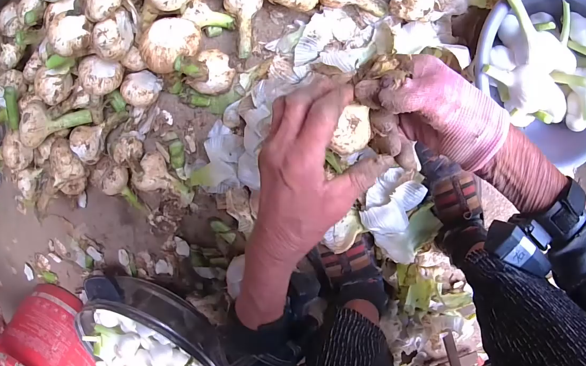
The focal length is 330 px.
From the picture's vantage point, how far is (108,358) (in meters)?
0.470

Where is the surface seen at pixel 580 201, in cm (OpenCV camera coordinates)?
(21.9, 0.9, 17.8)

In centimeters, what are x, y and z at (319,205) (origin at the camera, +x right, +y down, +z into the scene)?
(1.8, 1.5, 21.8)

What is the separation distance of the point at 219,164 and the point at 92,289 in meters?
0.311

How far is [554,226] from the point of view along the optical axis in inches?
7.62

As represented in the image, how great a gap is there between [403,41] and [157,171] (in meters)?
0.321

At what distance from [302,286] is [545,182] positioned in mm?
232

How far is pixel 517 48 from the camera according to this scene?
283mm

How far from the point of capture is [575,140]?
12.11 inches

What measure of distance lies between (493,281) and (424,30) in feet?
0.891

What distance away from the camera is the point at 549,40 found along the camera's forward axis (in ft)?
0.821

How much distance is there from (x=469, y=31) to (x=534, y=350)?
0.349 meters

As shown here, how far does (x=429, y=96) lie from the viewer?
0.192 meters

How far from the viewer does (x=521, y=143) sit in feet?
0.639

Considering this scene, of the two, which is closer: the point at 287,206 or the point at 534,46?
the point at 287,206

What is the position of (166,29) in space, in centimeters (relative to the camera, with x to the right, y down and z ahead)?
(-12.5, -14.5, 26.8)

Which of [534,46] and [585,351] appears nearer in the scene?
[585,351]

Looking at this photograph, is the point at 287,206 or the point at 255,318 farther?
the point at 255,318

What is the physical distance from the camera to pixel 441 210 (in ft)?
1.191

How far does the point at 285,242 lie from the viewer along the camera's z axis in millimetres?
225

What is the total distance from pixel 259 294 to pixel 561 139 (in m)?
0.416
